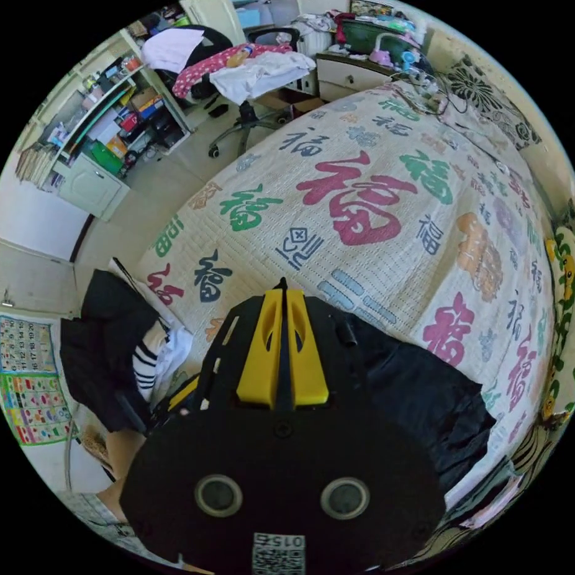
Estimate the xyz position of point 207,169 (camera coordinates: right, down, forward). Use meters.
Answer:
(-0.480, -0.721, 0.862)

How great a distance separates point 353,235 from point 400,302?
0.114 m

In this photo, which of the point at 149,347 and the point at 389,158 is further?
the point at 389,158

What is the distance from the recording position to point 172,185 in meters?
0.892

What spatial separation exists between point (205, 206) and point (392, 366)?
1.296 ft

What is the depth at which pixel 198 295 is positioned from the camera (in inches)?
9.93

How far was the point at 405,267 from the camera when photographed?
21.6cm

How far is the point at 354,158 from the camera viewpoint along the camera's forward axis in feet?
0.875

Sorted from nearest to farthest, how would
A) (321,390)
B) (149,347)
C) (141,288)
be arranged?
(321,390) → (149,347) → (141,288)

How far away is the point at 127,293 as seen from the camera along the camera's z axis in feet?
0.673

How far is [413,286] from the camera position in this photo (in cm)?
20.9

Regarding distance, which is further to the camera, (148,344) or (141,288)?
(141,288)

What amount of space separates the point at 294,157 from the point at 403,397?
436 millimetres

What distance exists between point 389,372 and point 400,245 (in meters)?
0.178

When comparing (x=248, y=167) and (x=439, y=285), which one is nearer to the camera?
(x=439, y=285)

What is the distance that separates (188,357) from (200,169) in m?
1.142

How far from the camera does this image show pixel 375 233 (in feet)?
0.761

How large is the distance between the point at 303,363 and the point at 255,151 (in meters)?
0.409

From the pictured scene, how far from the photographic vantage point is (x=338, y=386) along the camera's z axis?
6.0cm

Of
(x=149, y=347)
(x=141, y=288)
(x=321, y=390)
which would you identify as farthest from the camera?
(x=141, y=288)

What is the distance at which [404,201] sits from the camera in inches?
9.26

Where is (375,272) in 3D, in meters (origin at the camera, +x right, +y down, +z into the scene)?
(0.120, -0.022, 0.221)

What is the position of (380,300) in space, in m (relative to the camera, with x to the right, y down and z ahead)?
(0.125, 0.016, 0.213)
